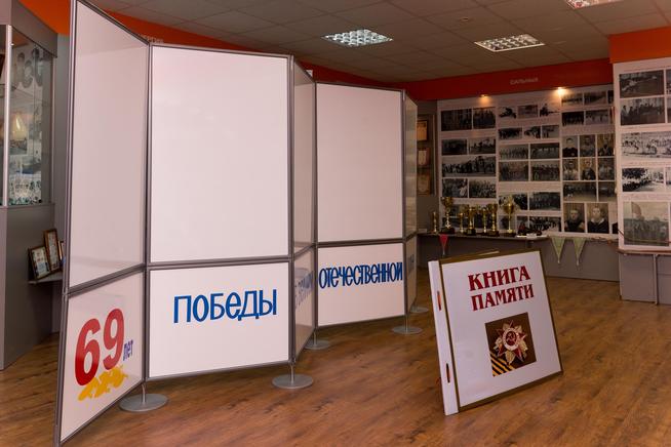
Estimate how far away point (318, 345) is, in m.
4.110
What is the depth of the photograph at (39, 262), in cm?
436.1
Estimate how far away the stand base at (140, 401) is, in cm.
323.0
